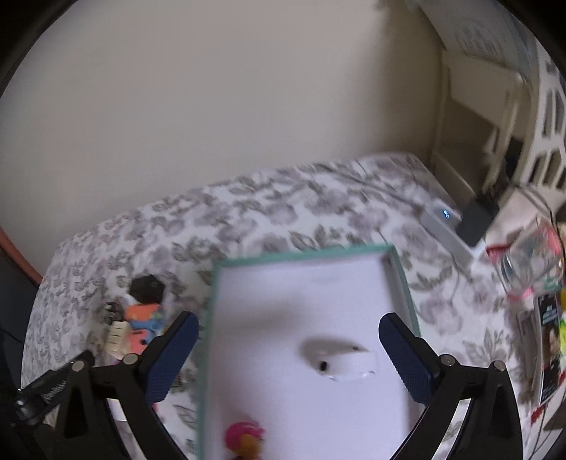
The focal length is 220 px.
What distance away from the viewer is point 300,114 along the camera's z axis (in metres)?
0.376

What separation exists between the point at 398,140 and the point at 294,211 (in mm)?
328

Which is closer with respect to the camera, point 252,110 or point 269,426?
point 269,426

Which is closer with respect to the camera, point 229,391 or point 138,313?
point 229,391

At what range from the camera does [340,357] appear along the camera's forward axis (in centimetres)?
17.0

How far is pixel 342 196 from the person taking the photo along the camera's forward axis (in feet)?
1.187

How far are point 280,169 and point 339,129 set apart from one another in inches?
6.12

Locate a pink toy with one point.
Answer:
(244, 441)

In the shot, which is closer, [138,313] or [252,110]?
[138,313]

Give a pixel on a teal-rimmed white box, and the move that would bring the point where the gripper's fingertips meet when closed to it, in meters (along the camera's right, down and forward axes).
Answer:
(402, 279), offset (0.133, -0.001, 0.099)

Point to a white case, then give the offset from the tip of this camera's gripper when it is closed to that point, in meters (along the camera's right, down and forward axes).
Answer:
(345, 361), offset (0.049, 0.060, 0.037)

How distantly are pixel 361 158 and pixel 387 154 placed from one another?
0.231ft

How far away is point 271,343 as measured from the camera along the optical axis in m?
0.231

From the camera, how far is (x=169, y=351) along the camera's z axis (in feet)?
0.243

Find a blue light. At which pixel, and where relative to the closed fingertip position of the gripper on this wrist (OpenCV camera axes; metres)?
[445,212], offset (0.243, -0.093, 0.138)

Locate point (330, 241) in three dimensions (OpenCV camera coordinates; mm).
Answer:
(62, -11, 308)

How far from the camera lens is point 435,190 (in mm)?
341

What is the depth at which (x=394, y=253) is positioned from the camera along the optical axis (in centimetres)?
25.0

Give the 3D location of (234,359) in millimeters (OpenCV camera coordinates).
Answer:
(-62, 128, 225)

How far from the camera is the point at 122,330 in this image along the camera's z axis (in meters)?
0.221

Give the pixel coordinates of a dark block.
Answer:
[478,217]

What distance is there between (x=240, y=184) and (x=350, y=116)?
0.277 meters
